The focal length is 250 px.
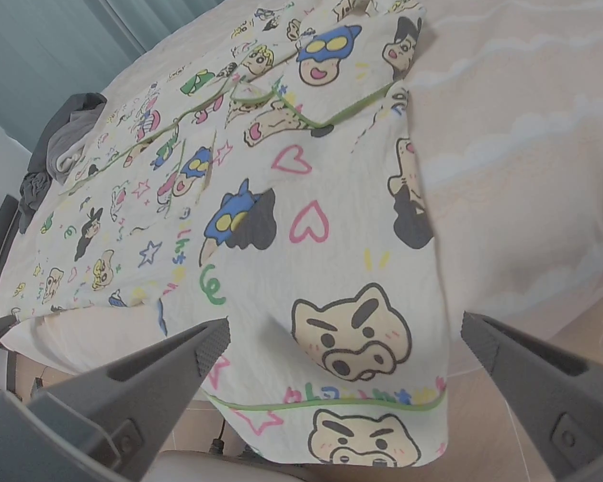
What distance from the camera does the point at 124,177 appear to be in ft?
0.835

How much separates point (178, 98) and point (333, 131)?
27.7 cm

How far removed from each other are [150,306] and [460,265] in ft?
0.597

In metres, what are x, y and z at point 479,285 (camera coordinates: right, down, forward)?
(0.074, 0.022, 0.089)

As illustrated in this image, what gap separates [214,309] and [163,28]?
1854mm

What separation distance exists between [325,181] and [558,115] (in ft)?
0.468

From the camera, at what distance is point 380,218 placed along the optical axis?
0.350 feet

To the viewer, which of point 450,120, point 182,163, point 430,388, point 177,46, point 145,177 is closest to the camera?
point 430,388

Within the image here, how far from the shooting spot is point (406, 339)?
0.303ft

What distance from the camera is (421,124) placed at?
118mm

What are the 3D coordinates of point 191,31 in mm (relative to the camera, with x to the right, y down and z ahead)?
(-436, -732, 682)

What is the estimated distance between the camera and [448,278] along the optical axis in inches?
3.69

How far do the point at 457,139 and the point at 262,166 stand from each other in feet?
0.360

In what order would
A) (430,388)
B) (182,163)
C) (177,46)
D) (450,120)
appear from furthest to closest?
(177,46), (182,163), (450,120), (430,388)

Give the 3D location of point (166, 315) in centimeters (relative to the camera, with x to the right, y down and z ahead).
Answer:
(-7.5, 4.3, 13.2)

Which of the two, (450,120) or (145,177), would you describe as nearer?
(450,120)

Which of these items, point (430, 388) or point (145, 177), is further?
point (145, 177)

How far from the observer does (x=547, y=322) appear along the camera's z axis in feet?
0.265

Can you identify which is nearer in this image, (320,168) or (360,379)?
(360,379)

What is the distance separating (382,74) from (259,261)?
0.459 feet

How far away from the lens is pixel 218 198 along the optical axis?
6.31 inches

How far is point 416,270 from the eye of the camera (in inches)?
3.74

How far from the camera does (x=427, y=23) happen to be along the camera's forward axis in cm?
15.4
